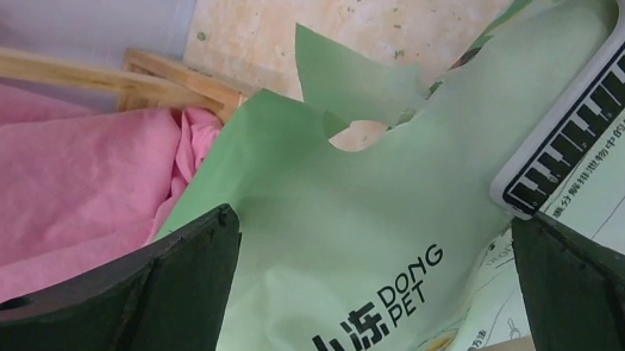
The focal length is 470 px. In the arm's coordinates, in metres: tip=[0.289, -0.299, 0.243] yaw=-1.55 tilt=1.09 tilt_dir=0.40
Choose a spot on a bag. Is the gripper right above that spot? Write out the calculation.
Bag: at (368, 254)
Going straight down, the gripper lands at: (375, 218)
Gap right in the picture ≈ 0.005 m
Gap up in the picture ≈ -0.010 m
Picture right, in the arm's axes = (cos(yaw), sin(yaw)) = (cos(-1.55), sin(-1.55)) = (0.021, -1.000)
Picture up, in the arm's axes = (-sin(yaw), cos(yaw)) = (1.000, 0.021)
Move = gap right × picture right + gap up × picture up = 0.005 × (0.021, -1.000) + (-0.010) × (1.000, 0.021) = (-0.010, -0.005) m
New position = tip + move = (0.289, -0.299) + (-0.010, -0.005) = (0.279, -0.304) m
Length of the move = √((-0.010)² + (-0.005)²) = 0.011 m
Lined up (within 0.02 m)? 0.011 < 0.02, so yes
